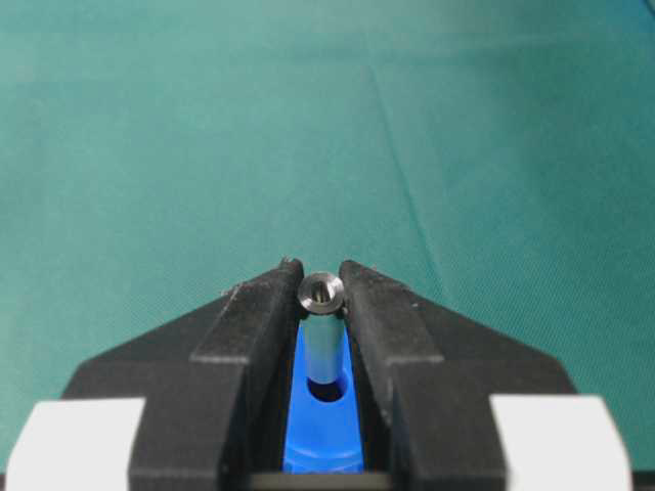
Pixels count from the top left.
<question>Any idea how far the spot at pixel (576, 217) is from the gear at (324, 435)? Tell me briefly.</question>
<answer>Straight line: 18.1 centimetres.</answer>
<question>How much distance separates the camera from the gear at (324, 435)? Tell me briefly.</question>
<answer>20.9 centimetres or so.</answer>
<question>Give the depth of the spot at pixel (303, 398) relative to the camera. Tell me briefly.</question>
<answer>Estimated at 21.5 centimetres.</answer>
